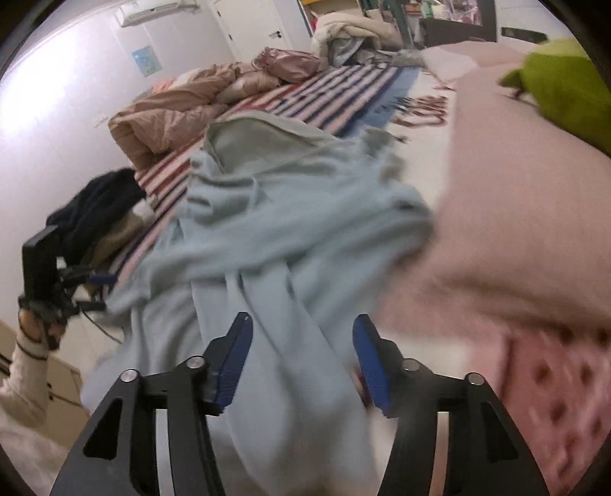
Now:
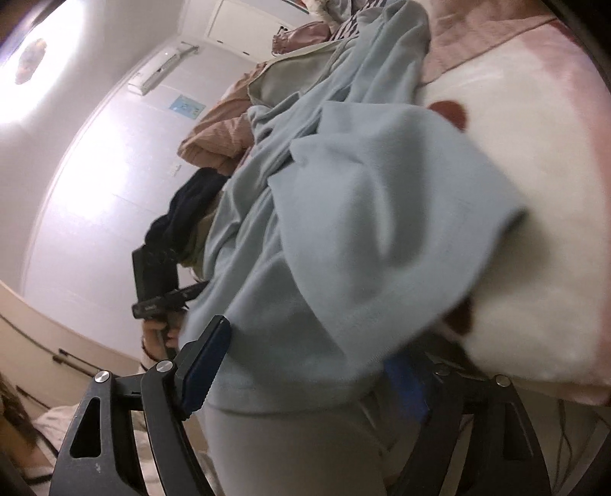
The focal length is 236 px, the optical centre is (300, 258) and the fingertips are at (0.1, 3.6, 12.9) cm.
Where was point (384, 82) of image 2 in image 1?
[350, 295]
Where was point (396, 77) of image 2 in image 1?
[362, 297]
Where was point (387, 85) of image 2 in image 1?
[349, 301]
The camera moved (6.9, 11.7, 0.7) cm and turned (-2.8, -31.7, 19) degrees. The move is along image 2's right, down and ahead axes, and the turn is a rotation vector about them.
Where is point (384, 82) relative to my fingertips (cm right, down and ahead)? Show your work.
Match in image 1: (350, 295)
Lens distortion: too large to triangulate
Depth by eye ≈ 12.0 cm
Right of the camera ≈ 5.8 cm
Down from the camera ≈ -12.1 cm
From the fingertips = (right, down, depth) - fingertips = (5.8, -12.1, 12.0) - (0.1, 3.6, 12.9) = (5.7, -15.7, -0.9) cm
Between the fingers? no
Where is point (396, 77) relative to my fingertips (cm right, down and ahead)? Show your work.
Match in image 1: (362, 297)
Lens distortion: too large to triangulate
Depth by eye ≈ 11.5 cm
Right of the camera ≈ 6.6 cm
Down from the camera ≈ -12.5 cm
From the fingertips = (right, down, depth) - fingertips = (6.6, -12.5, 11.5) - (0.1, 3.6, 12.9) = (6.5, -16.1, -1.4) cm
Between the fingers? no
